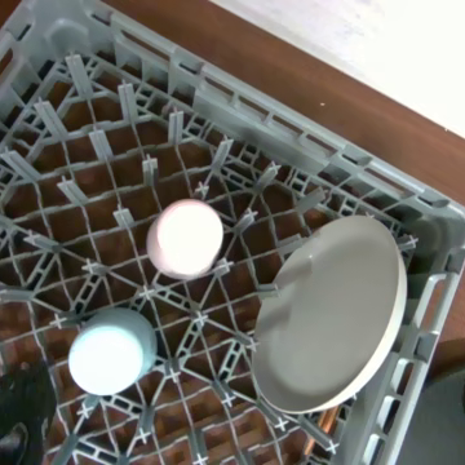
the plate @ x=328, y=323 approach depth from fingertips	0.221 metres.
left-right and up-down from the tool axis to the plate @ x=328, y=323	Right 0.058 metres, down 0.157 metres.
